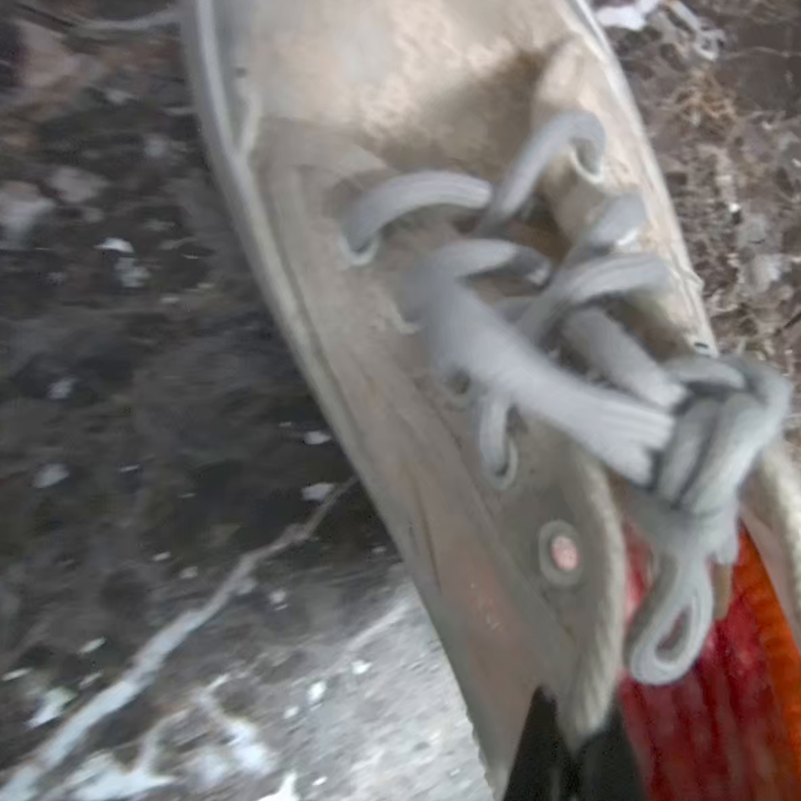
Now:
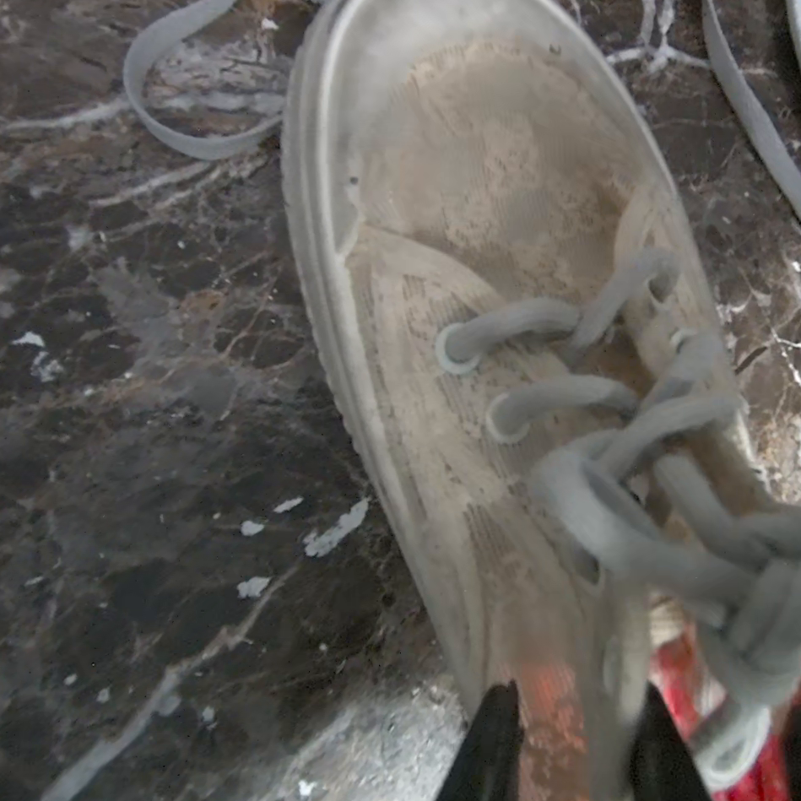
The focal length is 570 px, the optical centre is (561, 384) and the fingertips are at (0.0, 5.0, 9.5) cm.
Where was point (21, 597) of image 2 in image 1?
[117, 481]
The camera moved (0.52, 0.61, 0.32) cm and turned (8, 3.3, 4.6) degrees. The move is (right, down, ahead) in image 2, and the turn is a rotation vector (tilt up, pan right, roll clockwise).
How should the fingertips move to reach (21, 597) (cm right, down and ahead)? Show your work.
In image 1: (117, 481)
Lens distortion: small
Without the rotation = (117, 481) rotated by (-8, -3.3, -4.6) degrees = (56, 613)
Disparity in x = 56 - 21 = 35 px
Pixels from centre = 56 - 561 = -505 px
Depth = (focal length * move right - pixels from centre * move ahead) / disparity = (570 * 0.52 - (-505) * 0.32) / 35 = (296.4 - (-161.6)) / 35 = 458 / 35 = 13.1 cm
Right of the camera ~ -12.4 cm
Down from the camera ~ 4.6 cm
Offset = (right, down, depth) - fingertips = (-12.4, 4.6, 13.1) - (0.0, 5.0, 9.5) = (-12.4, -0.4, 3.6) cm
Between the fingers? no
